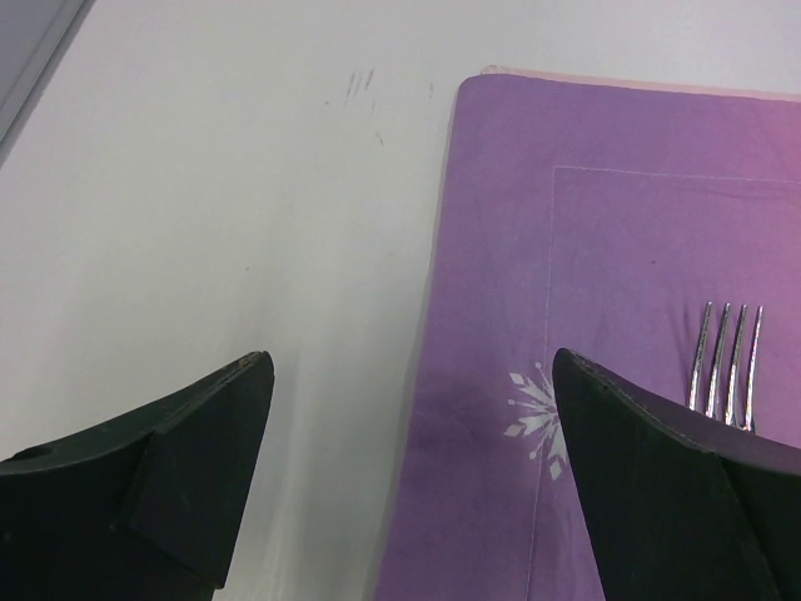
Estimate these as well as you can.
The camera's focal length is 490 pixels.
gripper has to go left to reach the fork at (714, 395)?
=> No.
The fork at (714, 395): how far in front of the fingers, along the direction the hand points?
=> About 0.007 metres.
